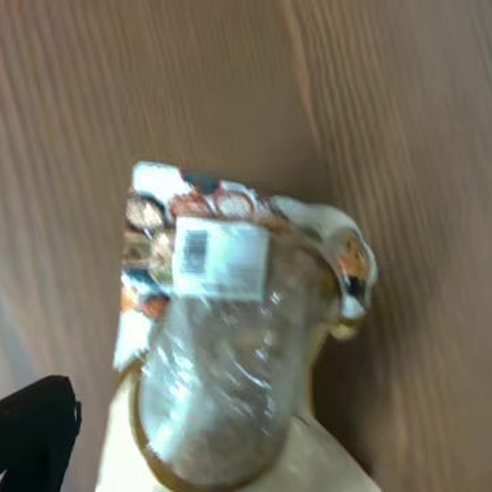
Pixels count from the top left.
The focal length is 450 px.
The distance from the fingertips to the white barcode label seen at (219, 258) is 15 centimeters.
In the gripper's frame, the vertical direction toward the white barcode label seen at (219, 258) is down.
